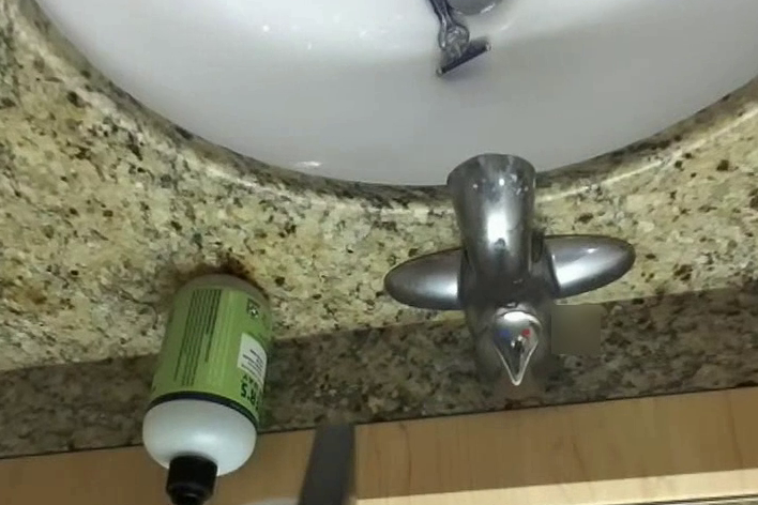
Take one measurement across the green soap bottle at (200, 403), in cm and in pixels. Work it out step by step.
Real span: about 6.2 cm
Edge pixels: (150, 395), (258, 413)
Apparent span = sqrt((258 - 150)^2 + (413 - 395)^2) = 109 px
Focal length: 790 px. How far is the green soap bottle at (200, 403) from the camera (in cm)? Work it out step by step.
Distance from the camera = focal length * real span / apparent span = 790 * 6.2 / 109 = 44.9 cm
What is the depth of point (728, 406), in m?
0.47
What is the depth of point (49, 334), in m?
0.56
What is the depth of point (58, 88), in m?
0.40
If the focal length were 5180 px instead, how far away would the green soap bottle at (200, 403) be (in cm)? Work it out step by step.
Distance from the camera = focal length * real span / apparent span = 5180 * 6.2 / 109 = 294.6 cm
